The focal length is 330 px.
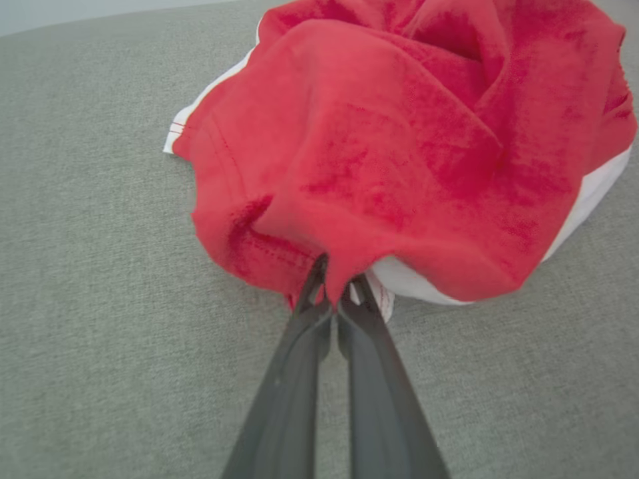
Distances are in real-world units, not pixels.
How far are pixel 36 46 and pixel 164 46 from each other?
11.0cm

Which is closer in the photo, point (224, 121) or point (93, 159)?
point (224, 121)

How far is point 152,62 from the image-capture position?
23.3cm

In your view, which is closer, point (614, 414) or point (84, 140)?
point (614, 414)

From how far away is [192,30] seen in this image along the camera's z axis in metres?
0.25

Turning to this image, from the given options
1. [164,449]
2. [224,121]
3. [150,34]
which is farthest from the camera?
[150,34]

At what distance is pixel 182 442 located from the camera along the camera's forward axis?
118 millimetres

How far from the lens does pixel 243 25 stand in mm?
250

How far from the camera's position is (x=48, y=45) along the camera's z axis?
0.829 ft

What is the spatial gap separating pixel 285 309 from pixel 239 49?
0.20m

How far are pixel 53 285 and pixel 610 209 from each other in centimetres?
26.6

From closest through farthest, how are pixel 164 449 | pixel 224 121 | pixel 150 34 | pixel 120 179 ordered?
pixel 164 449, pixel 224 121, pixel 120 179, pixel 150 34

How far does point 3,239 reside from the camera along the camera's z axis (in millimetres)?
157

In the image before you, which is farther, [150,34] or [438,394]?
[150,34]

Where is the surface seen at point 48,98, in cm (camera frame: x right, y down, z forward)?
(-18.3, -9.6, 21.6)

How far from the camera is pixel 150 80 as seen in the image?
220 millimetres

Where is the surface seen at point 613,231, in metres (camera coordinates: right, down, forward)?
(0.143, -0.004, 0.151)

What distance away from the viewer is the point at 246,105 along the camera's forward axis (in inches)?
5.36

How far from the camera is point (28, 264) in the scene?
14.9cm

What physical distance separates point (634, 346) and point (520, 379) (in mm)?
54

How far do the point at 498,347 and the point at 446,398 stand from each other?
0.03 m

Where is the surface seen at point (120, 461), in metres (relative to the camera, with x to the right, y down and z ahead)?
(-0.070, 0.079, 0.116)

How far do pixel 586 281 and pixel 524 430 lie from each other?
7.1cm
